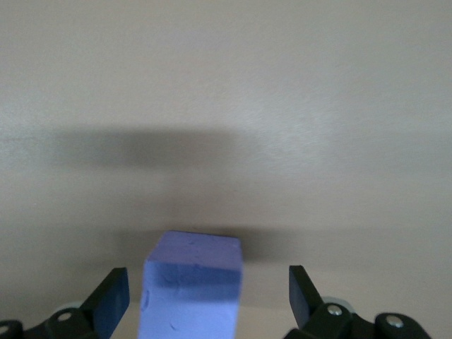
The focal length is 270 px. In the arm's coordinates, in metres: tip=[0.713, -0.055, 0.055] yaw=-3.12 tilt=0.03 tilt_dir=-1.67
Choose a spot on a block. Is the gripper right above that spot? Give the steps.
Block: pixel (192, 286)
Where the gripper would land: (210, 263)
Gap right in the image ≈ -0.011 m
Gap up in the image ≈ -0.012 m
Image right, in the arm's axes = (cos(yaw), sin(yaw)) = (cos(-3.12), sin(-3.12)) = (-1.000, -0.022)
Image up, in the arm's axes = (-sin(yaw), cos(yaw)) = (0.022, -1.000)
Move = gap right · image right + gap up · image up = -0.011 · (-1.000, -0.022) + (-0.012) · (0.022, -1.000) = (0.011, 0.012) m
Target = tip + move = (0.713, -0.055) + (0.011, 0.012) = (0.724, -0.043) m
Length of the move = √(0.011² + 0.012²) = 0.016 m
Lined up (within 0.02 m)? 0.016 < 0.02, so yes
